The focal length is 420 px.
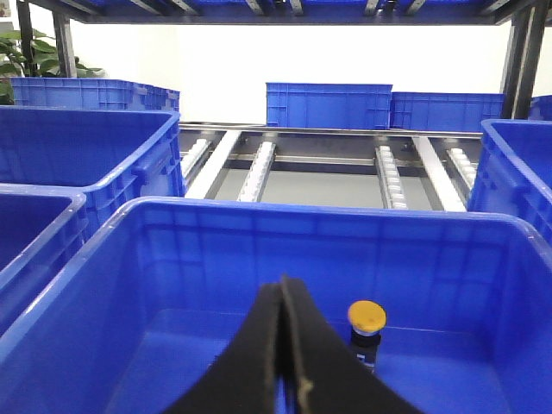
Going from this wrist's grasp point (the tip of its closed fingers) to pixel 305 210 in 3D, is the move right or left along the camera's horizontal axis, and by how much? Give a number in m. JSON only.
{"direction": "right", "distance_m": 0.032}

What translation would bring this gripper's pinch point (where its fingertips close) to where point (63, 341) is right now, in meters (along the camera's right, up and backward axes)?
(-0.174, -0.086, -0.234)

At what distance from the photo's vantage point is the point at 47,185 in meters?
0.875

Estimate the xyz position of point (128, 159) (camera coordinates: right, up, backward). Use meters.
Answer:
(-0.199, 0.053, -0.589)

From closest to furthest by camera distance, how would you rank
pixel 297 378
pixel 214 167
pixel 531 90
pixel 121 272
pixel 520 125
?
pixel 297 378, pixel 121 272, pixel 520 125, pixel 214 167, pixel 531 90

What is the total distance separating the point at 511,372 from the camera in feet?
1.394

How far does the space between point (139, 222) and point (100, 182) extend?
0.286 ft

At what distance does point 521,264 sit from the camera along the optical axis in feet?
1.375

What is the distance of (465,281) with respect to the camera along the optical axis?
0.475 meters

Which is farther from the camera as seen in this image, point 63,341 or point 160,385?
point 160,385

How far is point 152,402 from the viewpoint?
1.428ft

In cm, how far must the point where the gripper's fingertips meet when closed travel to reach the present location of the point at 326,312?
42.3

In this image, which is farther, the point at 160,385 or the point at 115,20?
the point at 115,20

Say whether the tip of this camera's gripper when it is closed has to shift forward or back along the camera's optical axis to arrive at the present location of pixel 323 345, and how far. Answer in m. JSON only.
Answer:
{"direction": "back", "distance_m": 0.036}

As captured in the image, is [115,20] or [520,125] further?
[115,20]

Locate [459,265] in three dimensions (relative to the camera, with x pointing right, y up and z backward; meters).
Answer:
(0.203, -0.074, -0.467)

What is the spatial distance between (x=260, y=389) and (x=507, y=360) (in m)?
0.462

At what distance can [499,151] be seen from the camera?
0.632 metres

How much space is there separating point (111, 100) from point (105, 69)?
74.0 centimetres

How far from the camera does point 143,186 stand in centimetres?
62.4

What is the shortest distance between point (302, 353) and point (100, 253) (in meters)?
0.370

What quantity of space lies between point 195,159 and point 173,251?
1.781 ft

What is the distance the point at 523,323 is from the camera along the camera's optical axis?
1.341 ft

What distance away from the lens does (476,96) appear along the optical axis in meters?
1.698

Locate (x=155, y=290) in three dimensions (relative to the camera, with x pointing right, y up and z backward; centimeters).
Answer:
(-14.6, -11.5, -52.8)

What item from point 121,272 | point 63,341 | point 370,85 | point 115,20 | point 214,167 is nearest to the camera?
point 63,341

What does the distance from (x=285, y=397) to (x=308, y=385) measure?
0.041m
